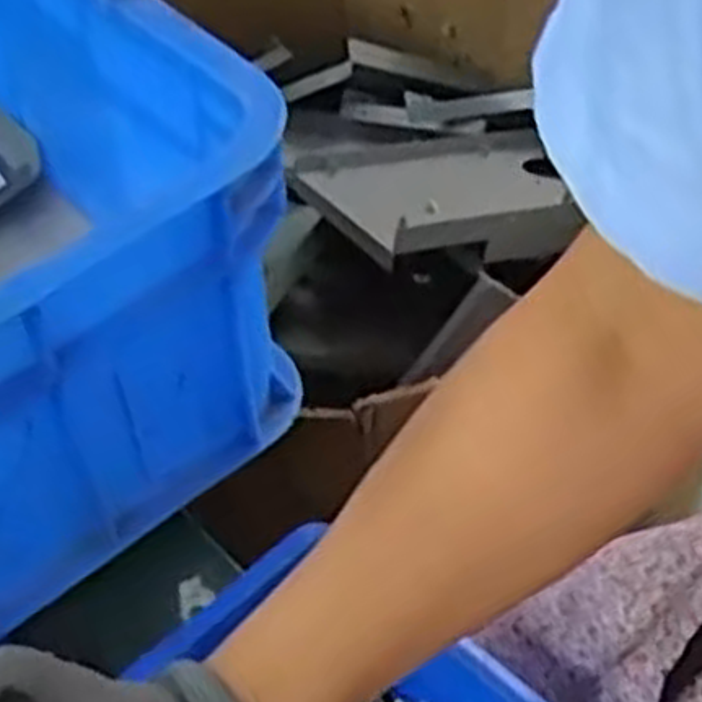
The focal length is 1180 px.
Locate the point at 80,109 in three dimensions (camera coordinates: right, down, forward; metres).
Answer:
(-0.143, -0.126, 0.630)

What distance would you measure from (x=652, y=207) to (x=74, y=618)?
1.170 feet

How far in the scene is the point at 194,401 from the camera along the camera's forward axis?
590 millimetres

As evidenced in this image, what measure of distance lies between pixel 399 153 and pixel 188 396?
1.535 feet

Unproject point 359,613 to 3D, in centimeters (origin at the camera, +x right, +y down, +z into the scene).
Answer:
(0.2, 7.9, 35.0)

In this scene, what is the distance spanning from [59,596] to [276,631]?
9.56 inches

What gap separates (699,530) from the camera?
1.525 ft

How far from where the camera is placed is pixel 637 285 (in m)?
0.384

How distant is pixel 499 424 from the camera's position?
1.214 ft

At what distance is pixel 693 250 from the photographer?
1.055 ft

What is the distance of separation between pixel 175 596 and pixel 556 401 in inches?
10.77

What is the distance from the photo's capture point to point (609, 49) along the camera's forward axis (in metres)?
0.322

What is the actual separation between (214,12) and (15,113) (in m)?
0.524

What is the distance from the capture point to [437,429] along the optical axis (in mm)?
375

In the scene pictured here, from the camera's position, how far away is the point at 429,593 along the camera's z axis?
0.357m

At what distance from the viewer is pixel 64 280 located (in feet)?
1.446

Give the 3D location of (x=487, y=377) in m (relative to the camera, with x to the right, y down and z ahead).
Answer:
(0.043, 0.009, 0.379)

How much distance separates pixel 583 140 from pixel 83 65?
0.325m
